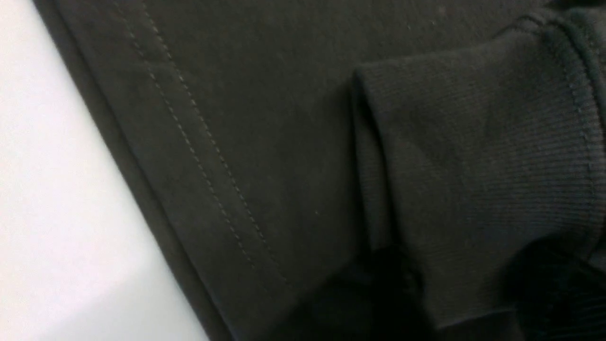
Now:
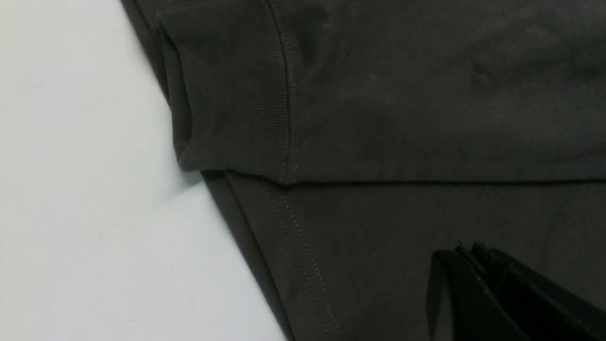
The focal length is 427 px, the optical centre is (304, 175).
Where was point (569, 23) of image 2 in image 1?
out of view
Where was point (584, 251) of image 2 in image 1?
out of view
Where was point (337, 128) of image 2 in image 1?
out of view
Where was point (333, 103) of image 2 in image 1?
out of view
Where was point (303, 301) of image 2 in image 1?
out of view
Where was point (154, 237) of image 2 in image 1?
out of view
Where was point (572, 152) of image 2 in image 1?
out of view
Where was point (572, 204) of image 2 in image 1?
out of view
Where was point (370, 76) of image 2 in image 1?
out of view
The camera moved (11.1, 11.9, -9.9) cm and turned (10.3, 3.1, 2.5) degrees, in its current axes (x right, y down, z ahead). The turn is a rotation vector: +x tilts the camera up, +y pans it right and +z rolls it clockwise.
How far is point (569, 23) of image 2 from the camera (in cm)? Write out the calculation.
In image 1: out of view, so can't triangulate
Depth ≈ 24.1 cm
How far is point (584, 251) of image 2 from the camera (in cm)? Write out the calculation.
In image 1: out of view, so can't triangulate
Depth ≈ 23.1 cm
